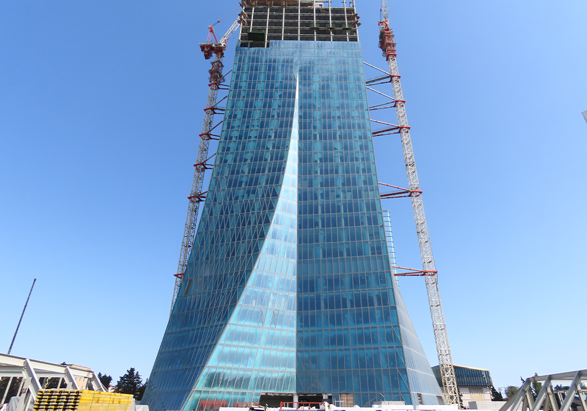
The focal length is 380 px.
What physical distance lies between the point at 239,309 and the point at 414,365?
99.0 feet

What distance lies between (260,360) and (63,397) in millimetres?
39148

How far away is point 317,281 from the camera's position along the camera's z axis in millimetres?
69500

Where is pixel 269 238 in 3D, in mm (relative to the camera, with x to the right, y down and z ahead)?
(-4531, 6322, 72125)

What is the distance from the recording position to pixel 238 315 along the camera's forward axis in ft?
211

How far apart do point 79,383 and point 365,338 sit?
5886 centimetres

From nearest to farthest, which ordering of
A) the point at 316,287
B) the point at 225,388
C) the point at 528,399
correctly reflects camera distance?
the point at 528,399
the point at 225,388
the point at 316,287

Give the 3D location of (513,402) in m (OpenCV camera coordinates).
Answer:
(14.38, 12.88, 24.75)

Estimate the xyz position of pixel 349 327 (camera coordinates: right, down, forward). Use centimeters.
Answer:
(949, 2072, 6406)

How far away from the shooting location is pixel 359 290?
67.2m

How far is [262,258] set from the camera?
69938mm

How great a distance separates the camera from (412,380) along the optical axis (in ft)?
192

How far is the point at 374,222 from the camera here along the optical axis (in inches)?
2933

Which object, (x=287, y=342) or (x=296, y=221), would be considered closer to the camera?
(x=287, y=342)

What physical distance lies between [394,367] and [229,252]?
35224mm

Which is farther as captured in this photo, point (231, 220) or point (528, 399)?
point (231, 220)

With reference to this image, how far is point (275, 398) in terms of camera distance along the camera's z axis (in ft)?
194

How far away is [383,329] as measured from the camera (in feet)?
206

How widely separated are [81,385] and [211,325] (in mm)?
33095

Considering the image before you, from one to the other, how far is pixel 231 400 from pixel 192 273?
25677mm

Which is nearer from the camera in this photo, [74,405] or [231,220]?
[74,405]

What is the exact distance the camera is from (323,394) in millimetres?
59219

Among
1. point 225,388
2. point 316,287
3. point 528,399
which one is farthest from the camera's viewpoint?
point 316,287
